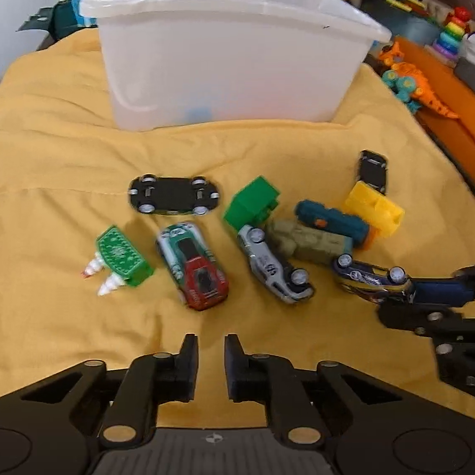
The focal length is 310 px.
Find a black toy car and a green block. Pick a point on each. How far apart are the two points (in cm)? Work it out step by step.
Black toy car: pixel (151, 193), depth ≈ 21.1 cm
Green block: pixel (251, 206), depth ≈ 19.7 cm
Offset across the image ≈ 6.9 cm
Depth offset = 21.1 − 19.7 = 1.4 cm
Total distance = √(offset across the image² + depth offset²) = √(6.9² + 1.4²) = 7.0 cm
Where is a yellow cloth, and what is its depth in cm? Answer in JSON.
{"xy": [5, 312], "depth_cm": 17.1}
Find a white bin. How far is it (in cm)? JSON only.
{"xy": [195, 47], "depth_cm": 19.3}
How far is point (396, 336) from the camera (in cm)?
18.9
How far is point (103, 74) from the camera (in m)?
0.307
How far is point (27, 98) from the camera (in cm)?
27.9
